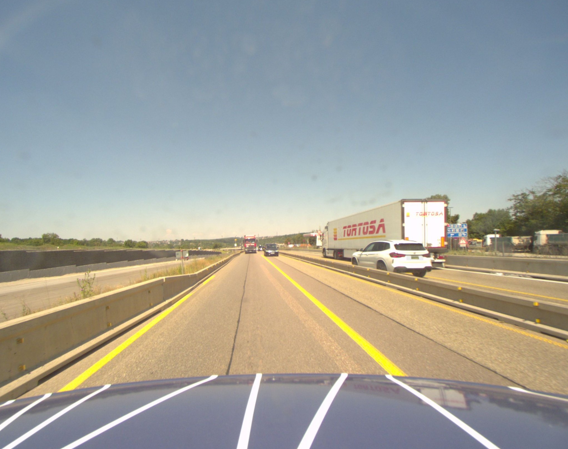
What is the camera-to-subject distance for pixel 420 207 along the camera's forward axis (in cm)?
1434

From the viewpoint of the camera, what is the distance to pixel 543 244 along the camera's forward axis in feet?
140

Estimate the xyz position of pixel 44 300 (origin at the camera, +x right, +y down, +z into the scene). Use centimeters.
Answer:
(-1723, 540, 1593)

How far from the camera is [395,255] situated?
1066cm

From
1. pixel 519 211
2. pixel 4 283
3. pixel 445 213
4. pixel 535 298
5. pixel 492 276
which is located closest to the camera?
pixel 535 298

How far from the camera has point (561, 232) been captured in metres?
43.6

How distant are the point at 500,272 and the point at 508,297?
5312 mm

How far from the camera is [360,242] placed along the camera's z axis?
801 inches

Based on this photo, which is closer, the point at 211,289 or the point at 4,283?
the point at 211,289

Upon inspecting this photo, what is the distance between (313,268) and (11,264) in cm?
4405

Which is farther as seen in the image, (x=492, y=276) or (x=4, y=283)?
(x=4, y=283)

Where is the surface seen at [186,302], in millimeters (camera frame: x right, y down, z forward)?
(-3031, 2398, 7306)

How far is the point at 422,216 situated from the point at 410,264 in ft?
18.9

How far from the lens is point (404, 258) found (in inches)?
399

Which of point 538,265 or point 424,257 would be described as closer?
point 424,257

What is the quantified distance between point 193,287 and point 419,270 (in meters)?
8.32

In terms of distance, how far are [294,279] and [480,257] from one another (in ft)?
35.7

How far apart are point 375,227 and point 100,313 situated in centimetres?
1711

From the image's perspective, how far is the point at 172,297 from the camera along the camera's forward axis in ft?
22.6

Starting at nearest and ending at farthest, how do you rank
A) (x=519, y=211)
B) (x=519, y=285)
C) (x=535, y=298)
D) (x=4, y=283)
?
(x=535, y=298) < (x=519, y=285) < (x=4, y=283) < (x=519, y=211)

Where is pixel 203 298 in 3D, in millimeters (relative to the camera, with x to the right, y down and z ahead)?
(-2662, 2422, 7804)

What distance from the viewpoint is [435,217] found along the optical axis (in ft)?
47.3

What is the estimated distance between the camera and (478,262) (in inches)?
551
